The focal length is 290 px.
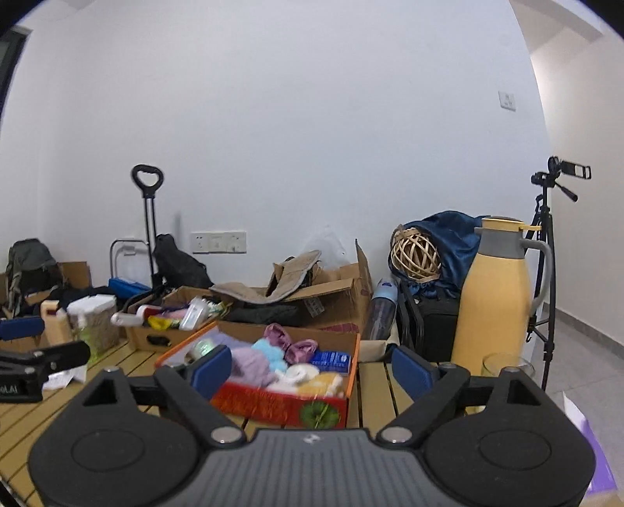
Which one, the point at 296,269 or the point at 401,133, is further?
the point at 401,133

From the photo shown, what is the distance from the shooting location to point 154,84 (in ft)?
3.365

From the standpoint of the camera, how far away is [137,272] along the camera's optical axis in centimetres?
122.3

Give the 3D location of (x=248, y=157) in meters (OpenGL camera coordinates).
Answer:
(-0.262, 0.501, -1.077)

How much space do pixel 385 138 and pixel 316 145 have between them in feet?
0.898

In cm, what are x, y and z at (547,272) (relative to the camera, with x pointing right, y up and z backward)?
(36.8, 1.6, -34.6)

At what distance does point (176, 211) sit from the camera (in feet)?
3.785

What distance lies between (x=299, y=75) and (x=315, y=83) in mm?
80

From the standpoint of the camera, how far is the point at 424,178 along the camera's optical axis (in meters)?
1.025

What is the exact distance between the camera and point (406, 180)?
103.4 centimetres

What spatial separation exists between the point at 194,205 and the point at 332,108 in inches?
27.59

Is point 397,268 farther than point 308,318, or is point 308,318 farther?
point 397,268

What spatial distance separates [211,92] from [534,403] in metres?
1.395

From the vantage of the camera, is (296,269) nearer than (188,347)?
No

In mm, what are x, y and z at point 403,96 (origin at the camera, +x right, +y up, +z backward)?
(363, 751, -961)

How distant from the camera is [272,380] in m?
0.432

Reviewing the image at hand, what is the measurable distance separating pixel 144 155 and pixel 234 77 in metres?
0.550

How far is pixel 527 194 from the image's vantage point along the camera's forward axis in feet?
3.201

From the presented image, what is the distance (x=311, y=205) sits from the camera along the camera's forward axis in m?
1.093

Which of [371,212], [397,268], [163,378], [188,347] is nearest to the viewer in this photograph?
[163,378]

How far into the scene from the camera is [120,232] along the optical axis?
119.6 centimetres

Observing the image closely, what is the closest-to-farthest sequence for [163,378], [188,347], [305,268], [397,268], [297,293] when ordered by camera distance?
[163,378] < [188,347] < [297,293] < [305,268] < [397,268]

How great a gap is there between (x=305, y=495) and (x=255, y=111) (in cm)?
125.8
